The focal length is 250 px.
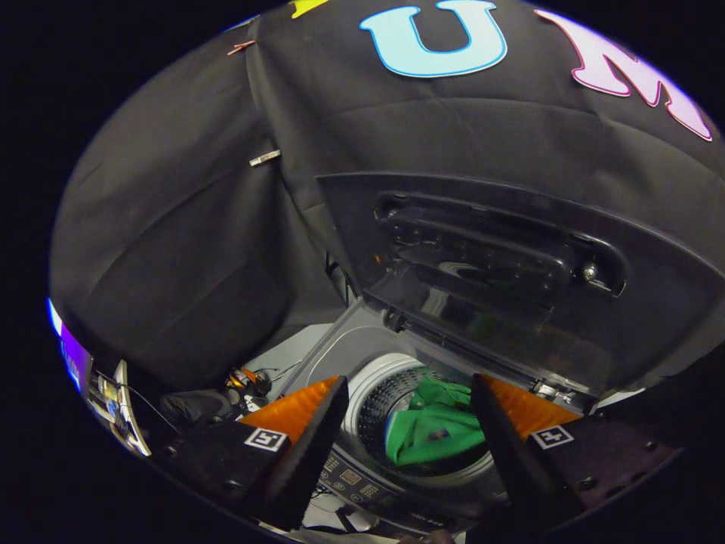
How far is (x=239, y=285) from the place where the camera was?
0.905 metres

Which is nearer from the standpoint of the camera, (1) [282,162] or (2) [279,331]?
(1) [282,162]

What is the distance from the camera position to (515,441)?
58mm

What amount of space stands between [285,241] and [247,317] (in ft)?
1.345

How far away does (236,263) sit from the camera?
859 millimetres

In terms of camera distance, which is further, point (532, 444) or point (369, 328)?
point (369, 328)

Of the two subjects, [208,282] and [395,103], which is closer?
[395,103]

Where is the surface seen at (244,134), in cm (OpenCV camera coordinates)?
(-44.8, -54.4, 66.6)

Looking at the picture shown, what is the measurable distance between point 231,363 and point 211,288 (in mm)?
455

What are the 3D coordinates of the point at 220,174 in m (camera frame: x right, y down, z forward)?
(-0.507, -0.375, 0.682)

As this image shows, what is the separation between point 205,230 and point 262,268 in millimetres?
304

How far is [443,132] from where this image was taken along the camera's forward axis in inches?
16.92

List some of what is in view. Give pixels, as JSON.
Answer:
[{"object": "lit screen", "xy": [75, 357]}, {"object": "top-loading washing machine", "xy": [344, 355]}, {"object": "perforated steel drum", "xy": [382, 405]}]

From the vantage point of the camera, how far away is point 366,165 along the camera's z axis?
630mm

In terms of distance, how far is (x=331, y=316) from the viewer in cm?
113.1

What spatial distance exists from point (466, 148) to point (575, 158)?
229mm

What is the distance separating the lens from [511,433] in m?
0.065

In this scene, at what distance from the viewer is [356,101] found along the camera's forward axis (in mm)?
483
